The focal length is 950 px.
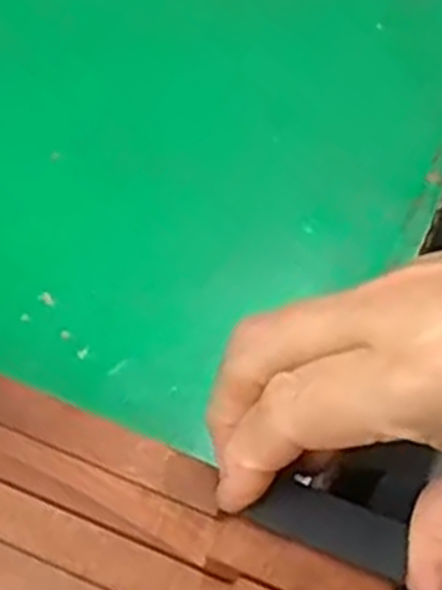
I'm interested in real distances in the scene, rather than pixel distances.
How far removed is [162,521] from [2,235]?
163mm

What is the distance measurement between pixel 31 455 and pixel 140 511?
0.124ft

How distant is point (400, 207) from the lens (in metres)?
0.414

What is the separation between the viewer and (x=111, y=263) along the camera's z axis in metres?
0.393

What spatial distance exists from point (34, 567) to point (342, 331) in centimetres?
11.4

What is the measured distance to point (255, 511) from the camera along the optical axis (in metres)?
0.276

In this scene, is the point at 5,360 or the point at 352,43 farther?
the point at 352,43

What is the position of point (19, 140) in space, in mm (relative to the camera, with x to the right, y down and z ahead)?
(-92, -71, 432)

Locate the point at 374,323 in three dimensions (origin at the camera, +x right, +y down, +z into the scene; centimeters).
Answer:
(3.9, 0.7, 24.2)

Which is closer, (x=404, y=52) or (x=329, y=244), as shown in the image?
(x=329, y=244)

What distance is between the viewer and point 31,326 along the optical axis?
375mm

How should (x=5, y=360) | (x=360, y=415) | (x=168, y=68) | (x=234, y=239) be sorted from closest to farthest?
(x=360, y=415) → (x=5, y=360) → (x=234, y=239) → (x=168, y=68)

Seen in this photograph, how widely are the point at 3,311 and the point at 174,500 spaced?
12.4 centimetres

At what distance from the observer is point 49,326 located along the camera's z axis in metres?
0.374

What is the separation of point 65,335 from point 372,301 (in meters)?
0.160

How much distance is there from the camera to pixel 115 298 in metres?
0.384

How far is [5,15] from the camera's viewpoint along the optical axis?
18.88 inches

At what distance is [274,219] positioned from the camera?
0.413 meters

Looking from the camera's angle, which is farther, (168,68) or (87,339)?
(168,68)

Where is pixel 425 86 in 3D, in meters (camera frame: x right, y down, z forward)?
(0.100, -0.102, 0.455)

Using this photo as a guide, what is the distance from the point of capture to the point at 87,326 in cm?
37.5

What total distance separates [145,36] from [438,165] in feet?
0.528

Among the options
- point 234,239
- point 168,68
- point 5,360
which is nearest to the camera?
point 5,360
